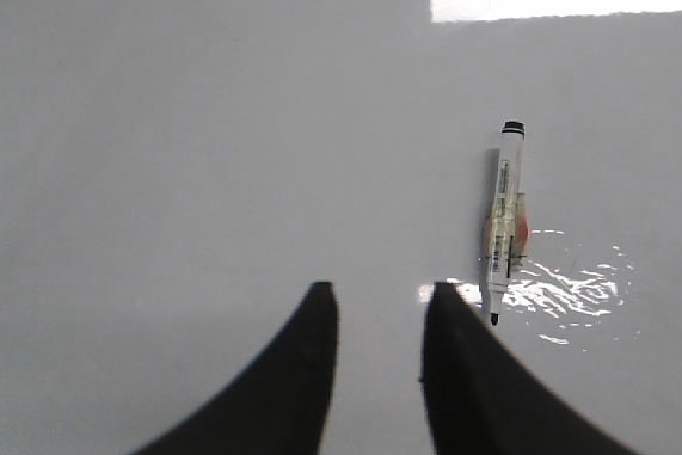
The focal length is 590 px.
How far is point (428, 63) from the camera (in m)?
0.45
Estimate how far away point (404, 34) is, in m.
0.46
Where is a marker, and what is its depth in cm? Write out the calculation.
Position in the image: (508, 228)
Endpoints: (503, 296), (513, 120)
Size in the image = √((513 − 503)² + (296 − 120)²) = 176 px
Real size ≈ 11.9 cm
Depth = focal length × real size / size in the image = 590 × 11.9 / 176 = 39.9 cm
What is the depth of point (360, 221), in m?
0.42
